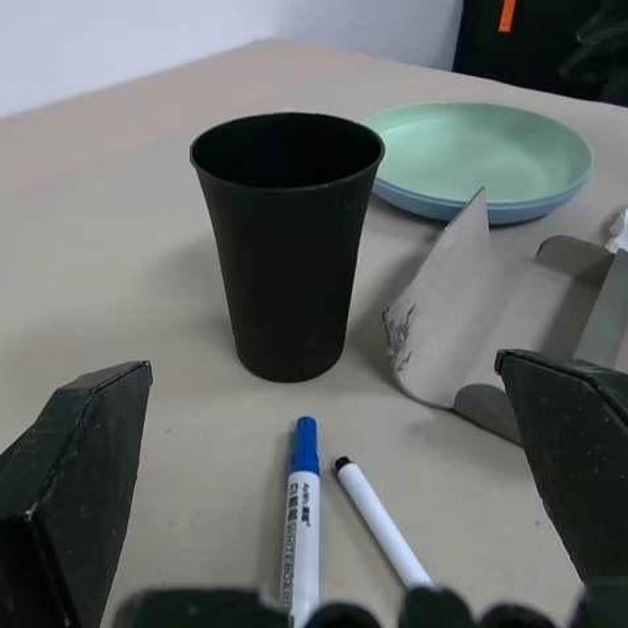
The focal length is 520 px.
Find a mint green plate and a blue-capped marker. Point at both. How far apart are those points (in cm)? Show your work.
Mint green plate: at (449, 149), depth ≈ 47.0 cm
Blue-capped marker: at (301, 548), depth ≈ 18.5 cm
Difference in the image plane ≈ 28.0 cm
Depth difference = 47.0 - 18.5 = 28.5 cm
Total distance = √(difference in the image plane² + depth difference²) = √(28.0² + 28.5²) = 40.0 cm
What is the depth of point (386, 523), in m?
0.196
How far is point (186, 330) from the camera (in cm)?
29.9
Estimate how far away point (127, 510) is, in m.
0.086
